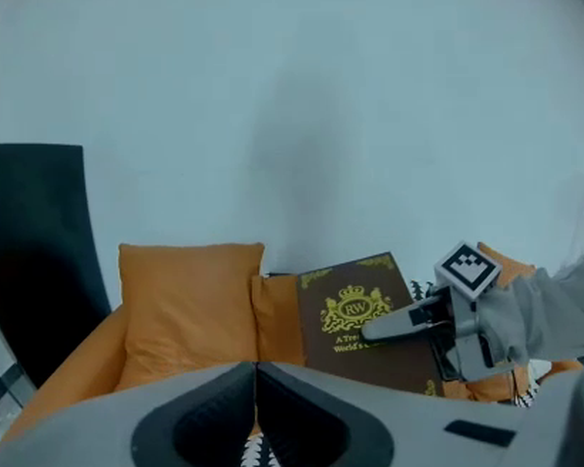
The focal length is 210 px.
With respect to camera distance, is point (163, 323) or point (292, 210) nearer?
point (163, 323)

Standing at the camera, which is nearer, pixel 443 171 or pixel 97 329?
pixel 97 329

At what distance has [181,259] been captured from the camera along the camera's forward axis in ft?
1.509

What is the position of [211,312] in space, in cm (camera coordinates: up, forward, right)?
(-17.6, 43.2, -17.6)

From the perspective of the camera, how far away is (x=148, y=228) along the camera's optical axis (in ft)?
1.736

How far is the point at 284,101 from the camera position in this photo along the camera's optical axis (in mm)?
486

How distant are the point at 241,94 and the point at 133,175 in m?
0.358

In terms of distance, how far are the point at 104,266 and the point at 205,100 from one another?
60.9 centimetres

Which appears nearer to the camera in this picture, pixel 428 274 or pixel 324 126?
pixel 324 126

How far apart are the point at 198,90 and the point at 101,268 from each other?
24.99 inches

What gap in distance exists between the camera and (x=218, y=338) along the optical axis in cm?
42.2

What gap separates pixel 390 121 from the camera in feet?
1.698

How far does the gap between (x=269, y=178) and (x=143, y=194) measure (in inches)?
13.84

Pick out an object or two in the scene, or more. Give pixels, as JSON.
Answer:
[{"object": "book", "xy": [355, 316]}]

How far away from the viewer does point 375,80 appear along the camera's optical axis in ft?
1.599

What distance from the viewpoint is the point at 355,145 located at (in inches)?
20.73

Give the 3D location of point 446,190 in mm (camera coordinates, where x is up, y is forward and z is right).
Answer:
(132, 577, 449)

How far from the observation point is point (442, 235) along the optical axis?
61.3 cm
